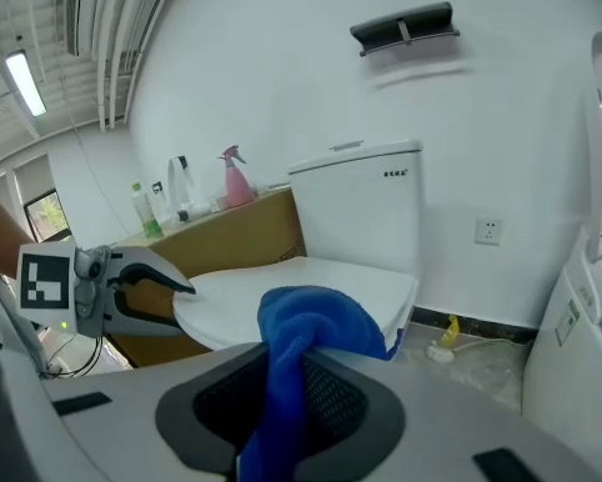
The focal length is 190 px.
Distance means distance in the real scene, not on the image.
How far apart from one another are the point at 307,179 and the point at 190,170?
1425 mm

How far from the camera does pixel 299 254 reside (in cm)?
67.4

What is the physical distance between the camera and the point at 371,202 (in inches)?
16.93

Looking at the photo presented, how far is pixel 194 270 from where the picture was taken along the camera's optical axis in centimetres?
39.0

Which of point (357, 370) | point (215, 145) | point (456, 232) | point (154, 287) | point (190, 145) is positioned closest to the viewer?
point (357, 370)

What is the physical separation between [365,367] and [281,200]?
557mm

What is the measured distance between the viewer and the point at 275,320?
0.104m

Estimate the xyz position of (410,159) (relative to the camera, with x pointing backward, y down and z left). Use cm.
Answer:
(-34.3, -16.6, -22.1)

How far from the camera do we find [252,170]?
3.241 ft

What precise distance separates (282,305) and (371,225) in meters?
0.395

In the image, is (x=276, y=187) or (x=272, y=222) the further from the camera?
(x=276, y=187)

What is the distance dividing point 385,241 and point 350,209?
118 millimetres

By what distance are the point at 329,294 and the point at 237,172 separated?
60.6cm

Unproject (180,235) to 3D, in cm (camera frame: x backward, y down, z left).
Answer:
(-35.9, -1.4, 25.7)

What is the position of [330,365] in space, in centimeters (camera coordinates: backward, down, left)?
(-7.5, 5.6, -1.4)

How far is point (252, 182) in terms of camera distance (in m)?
0.812

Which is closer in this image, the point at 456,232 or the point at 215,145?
the point at 456,232

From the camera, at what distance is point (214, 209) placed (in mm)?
650

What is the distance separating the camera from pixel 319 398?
0.248 ft

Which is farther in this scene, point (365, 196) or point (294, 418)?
point (365, 196)

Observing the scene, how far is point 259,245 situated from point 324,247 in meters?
0.198

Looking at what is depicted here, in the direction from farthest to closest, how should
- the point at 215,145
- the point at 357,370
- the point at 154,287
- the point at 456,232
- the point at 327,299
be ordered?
the point at 215,145, the point at 456,232, the point at 154,287, the point at 327,299, the point at 357,370

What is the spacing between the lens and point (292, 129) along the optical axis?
2.433 feet
